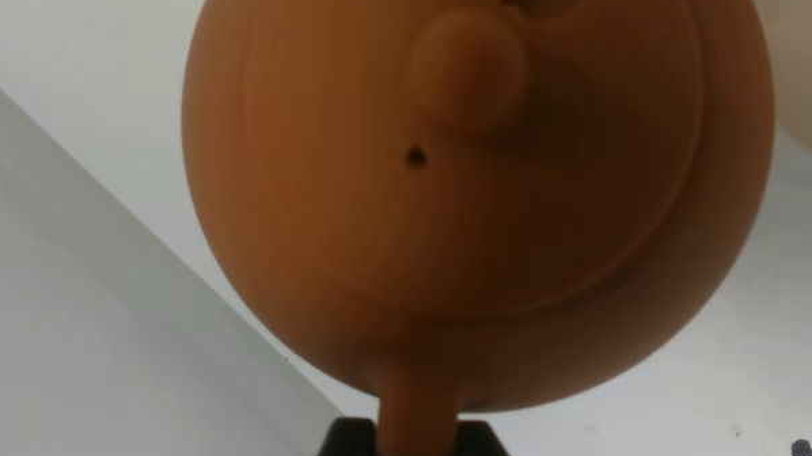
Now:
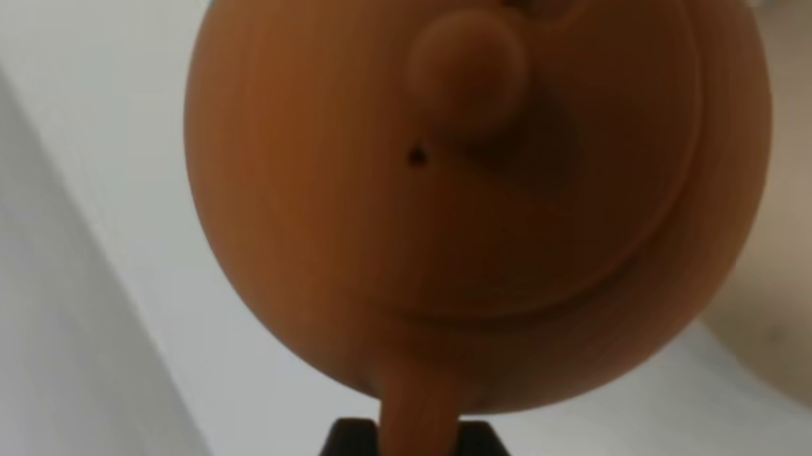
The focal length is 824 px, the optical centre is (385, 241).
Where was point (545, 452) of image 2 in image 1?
[698, 358]
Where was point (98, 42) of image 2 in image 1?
[127, 81]
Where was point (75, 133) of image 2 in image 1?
[143, 175]
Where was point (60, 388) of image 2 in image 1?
[214, 417]
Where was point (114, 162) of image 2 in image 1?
[186, 190]
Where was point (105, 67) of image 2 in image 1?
[142, 103]
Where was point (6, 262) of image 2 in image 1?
[127, 315]
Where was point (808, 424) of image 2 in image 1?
out of view
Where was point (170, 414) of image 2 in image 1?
[323, 412]
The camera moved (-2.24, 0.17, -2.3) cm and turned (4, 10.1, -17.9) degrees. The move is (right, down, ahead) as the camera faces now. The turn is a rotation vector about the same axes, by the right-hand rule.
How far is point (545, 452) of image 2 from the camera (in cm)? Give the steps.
In image 1: (698, 358)
Lens distortion: small
Corrected for the turn = (698, 358) rotated by (-4, -10.1, 17.9) degrees = (489, 476)
Shift in x = 489 - 545 = -56 px
Pixels from centre = 489 - 385 = 104 px
Depth = (focal length * move right - pixels from centre * move ahead) / shift = (824 * (-2.24) - 104 * (-2.3)) / (-56) = (-1845.76 - (-239.2)) / (-56) = -1606.56 / (-56) = 28.7 cm
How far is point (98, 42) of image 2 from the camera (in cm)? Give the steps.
In image 1: (127, 81)
Lens distortion: small
Corrected for the turn = (127, 81) rotated by (-4, -10.1, 17.9) degrees = (22, 32)
Shift in x = 22 - 98 = -76 px
Pixels from centre = 22 - 385 = -363 px
Depth = (focal length * move right - pixels from centre * move ahead) / shift = (824 * (-2.24) - (-363) * (-2.3)) / (-76) = (-1845.76 - 834.9) / (-76) = -2680.66 / (-76) = 35.3 cm
